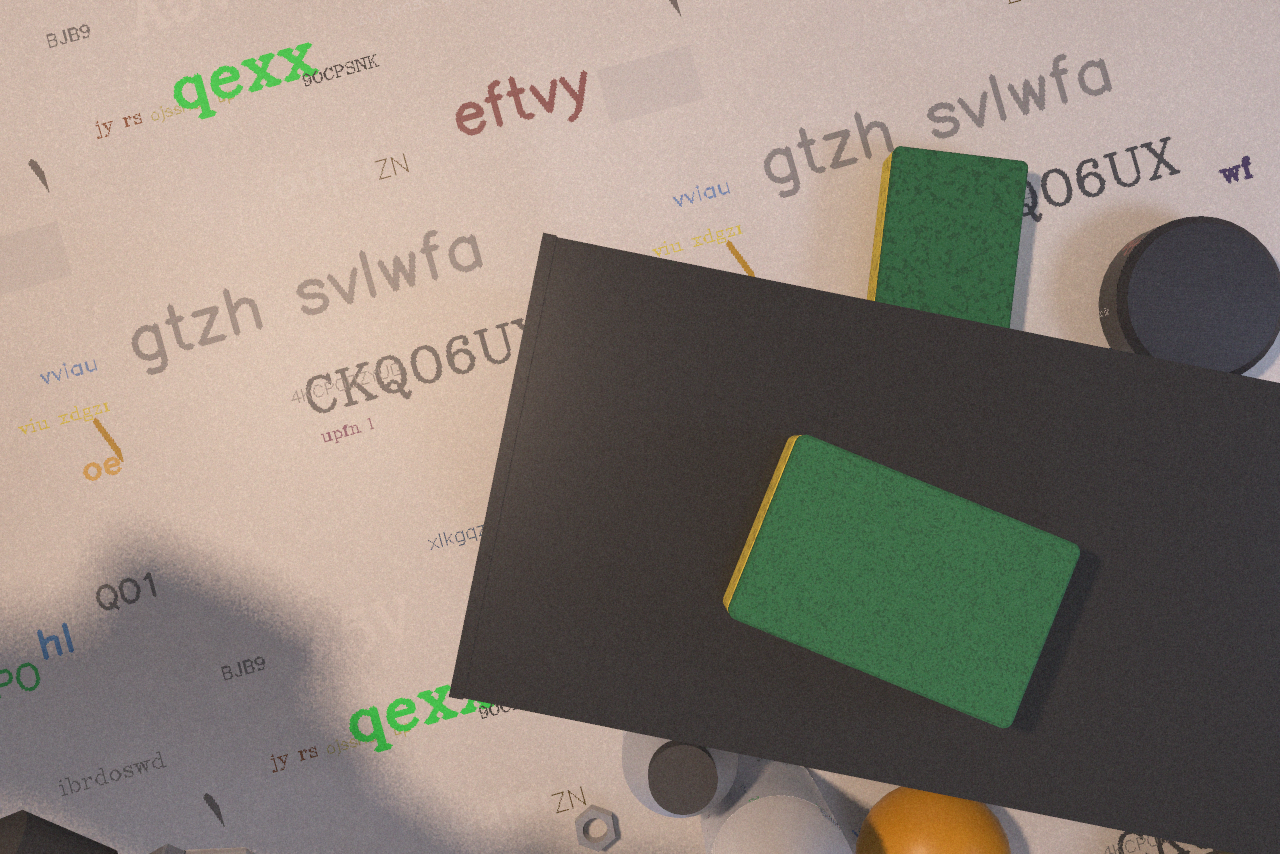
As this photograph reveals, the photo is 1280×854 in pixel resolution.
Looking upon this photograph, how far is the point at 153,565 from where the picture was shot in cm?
71.8

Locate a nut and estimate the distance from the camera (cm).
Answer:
(588, 839), 70.9 cm

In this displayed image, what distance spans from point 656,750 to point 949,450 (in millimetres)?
201

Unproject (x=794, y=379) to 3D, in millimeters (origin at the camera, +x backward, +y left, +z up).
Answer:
(-496, -56, 17)

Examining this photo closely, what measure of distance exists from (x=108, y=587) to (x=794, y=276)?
39.4 centimetres

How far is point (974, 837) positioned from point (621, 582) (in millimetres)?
269

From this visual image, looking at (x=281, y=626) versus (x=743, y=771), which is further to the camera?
(x=281, y=626)

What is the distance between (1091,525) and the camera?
49.6 centimetres

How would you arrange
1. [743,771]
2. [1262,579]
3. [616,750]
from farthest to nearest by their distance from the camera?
[616,750]
[743,771]
[1262,579]

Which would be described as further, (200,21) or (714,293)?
(200,21)

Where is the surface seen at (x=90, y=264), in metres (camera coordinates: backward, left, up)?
(-0.720, 0.288, 0.085)

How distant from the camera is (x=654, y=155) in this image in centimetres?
72.3

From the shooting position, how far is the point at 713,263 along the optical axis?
0.722 metres

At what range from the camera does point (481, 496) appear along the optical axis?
71.9cm

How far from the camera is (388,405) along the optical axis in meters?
0.720

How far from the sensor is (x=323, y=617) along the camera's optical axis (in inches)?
28.27

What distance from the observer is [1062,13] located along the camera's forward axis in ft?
2.379

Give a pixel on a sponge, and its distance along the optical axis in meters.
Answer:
(948, 234), 0.689 meters

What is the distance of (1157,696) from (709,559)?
0.169 meters
